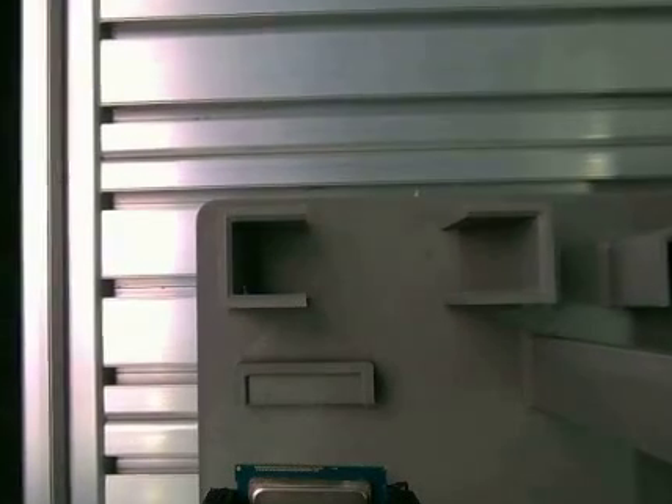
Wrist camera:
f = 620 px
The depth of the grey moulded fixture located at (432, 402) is 11 in.
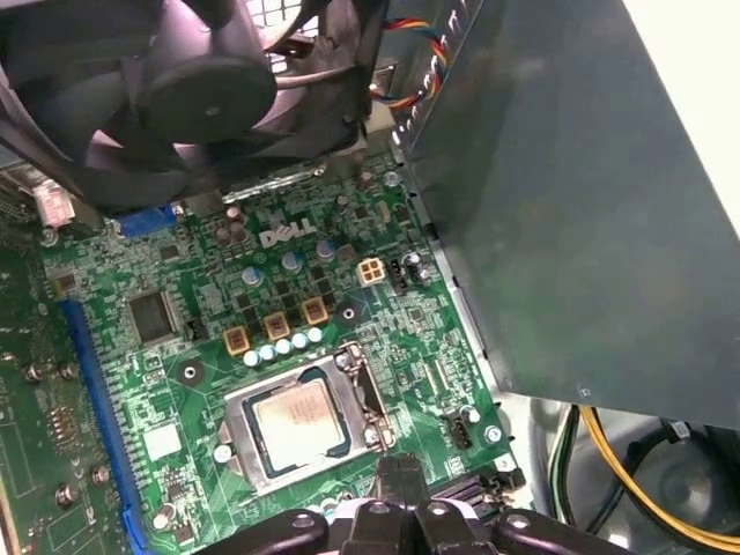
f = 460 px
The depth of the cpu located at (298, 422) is 8 in.
